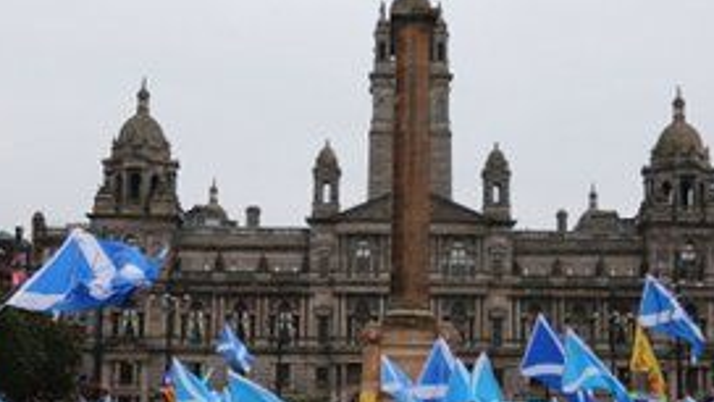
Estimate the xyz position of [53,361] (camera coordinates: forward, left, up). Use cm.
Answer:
(7713, 1609, -852)

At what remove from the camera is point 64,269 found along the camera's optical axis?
65.9 ft

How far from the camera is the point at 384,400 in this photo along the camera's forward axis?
144 ft

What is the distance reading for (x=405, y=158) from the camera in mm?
45350

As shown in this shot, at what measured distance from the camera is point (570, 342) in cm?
2669

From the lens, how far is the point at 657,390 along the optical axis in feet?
86.2

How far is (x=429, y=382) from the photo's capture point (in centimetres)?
2871

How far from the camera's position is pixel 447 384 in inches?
1080

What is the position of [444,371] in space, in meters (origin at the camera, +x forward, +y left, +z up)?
(28.47, -1.74, -3.38)

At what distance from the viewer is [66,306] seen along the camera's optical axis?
64.7 ft

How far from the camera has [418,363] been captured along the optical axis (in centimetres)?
4289
